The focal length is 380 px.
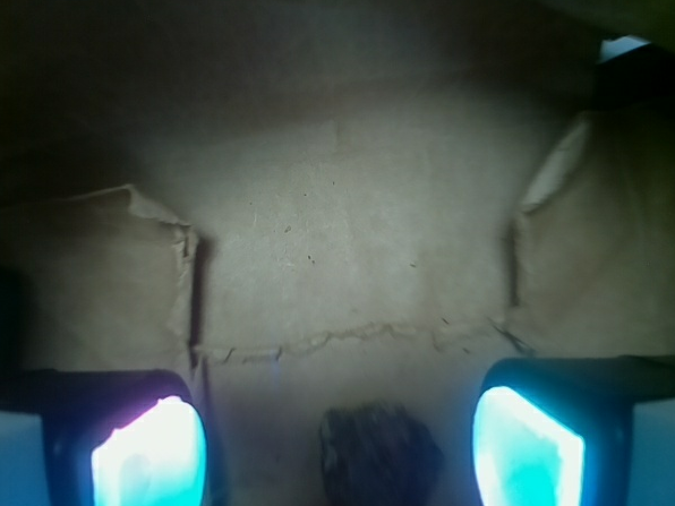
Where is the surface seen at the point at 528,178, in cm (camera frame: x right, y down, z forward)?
(6.5, -2.5, 12.7)

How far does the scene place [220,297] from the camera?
0.123 m

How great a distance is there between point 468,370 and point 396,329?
27mm

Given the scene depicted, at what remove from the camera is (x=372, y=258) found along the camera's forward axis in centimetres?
12.5

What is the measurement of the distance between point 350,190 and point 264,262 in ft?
0.124

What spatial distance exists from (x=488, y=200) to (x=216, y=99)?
0.097 meters

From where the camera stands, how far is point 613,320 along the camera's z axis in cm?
12.1

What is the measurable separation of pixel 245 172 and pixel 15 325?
96 millimetres

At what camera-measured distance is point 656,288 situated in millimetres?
120

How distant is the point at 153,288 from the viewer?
12.0cm

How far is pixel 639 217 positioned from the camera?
0.396 ft

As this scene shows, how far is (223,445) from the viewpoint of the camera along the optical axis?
11.6 cm

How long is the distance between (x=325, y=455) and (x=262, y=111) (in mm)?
115

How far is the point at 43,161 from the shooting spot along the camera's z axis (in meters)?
0.118

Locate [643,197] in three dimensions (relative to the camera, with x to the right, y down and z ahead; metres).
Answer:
(0.102, -0.019, 0.120)

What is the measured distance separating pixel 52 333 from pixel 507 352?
15.4 cm

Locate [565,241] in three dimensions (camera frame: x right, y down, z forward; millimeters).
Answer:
(75, -4, 122)

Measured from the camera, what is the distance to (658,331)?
0.120 metres
